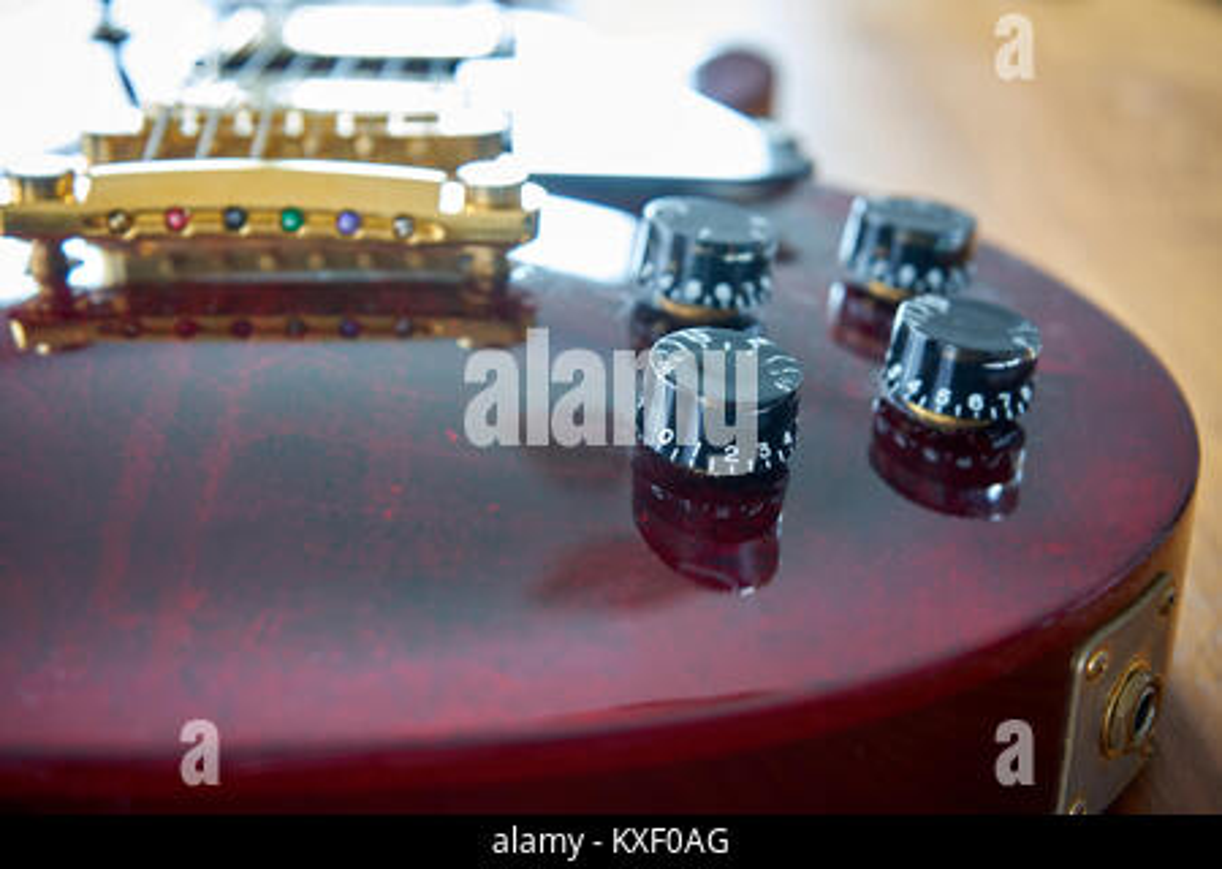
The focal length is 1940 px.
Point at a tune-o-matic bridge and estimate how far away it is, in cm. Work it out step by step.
Location: (310, 126)
Endpoints: (82, 142), (506, 120)
Span in pixels = √((506 - 82)² + (142 - 120)²) = 425 px
Actual span ≈ 8.5 cm
Depth = focal length × actual span / span in pixels = 1940 × 8.5 / 425 = 38.8 cm
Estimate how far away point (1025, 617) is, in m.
0.27
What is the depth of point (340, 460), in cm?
30.3
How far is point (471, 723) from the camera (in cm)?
25.3
